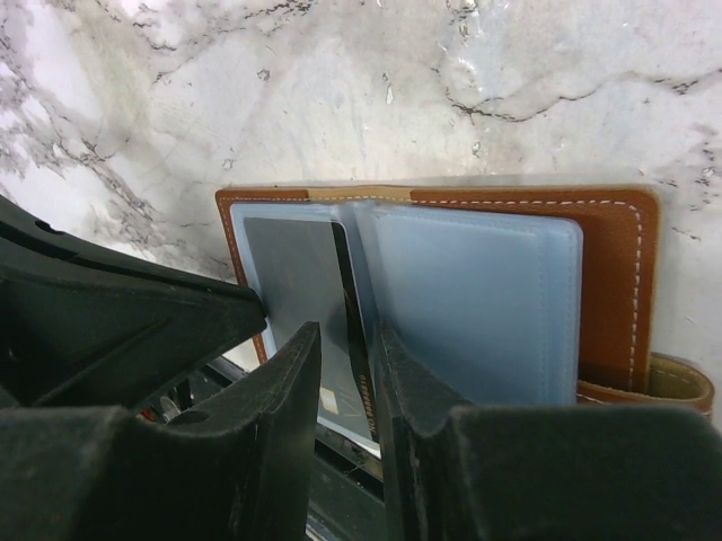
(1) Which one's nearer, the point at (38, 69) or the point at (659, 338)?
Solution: point at (659, 338)
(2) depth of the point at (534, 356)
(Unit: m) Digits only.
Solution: 0.107
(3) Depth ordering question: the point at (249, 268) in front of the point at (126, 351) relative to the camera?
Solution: No.
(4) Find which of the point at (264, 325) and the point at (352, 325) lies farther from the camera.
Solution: point at (264, 325)
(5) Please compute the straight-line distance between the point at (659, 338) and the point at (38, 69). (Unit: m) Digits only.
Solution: 0.330
